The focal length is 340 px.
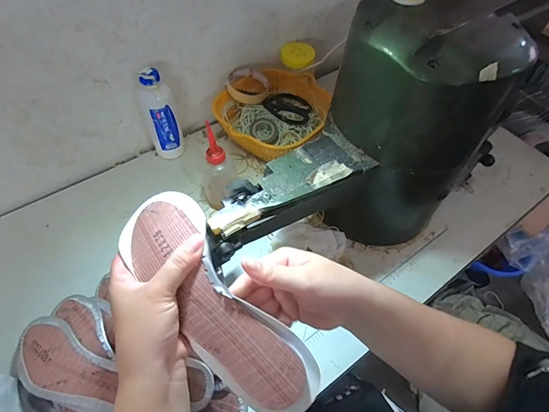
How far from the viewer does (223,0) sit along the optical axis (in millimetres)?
568

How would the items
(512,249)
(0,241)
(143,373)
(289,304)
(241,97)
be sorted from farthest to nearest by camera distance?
(512,249) → (241,97) → (0,241) → (289,304) → (143,373)

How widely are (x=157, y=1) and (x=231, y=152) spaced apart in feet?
0.915

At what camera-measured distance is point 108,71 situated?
1.737 feet

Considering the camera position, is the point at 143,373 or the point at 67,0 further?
the point at 67,0

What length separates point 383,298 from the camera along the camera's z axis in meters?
0.319

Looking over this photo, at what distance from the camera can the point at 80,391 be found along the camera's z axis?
1.235ft

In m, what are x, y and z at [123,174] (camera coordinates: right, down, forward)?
(-0.287, -0.060, 0.645)

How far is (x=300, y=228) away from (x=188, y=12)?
394 mm

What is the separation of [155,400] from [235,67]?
586 millimetres

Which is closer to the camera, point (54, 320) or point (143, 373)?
point (143, 373)

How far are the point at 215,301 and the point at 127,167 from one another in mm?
453

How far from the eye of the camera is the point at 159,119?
58.0 centimetres

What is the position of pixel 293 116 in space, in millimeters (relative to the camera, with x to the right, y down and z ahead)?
(38, -176, 663)

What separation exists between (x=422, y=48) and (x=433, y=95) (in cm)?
4.8

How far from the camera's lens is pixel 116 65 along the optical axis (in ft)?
1.731

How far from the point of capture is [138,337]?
0.271m

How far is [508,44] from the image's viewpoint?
1.194 feet

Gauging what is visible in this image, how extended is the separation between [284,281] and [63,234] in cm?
45.5

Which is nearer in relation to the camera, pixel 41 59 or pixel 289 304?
pixel 289 304

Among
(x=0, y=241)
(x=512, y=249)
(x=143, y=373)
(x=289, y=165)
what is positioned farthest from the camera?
(x=512, y=249)

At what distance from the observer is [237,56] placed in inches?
25.91

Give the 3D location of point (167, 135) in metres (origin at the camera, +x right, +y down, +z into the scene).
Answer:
(-0.193, -0.127, 0.611)
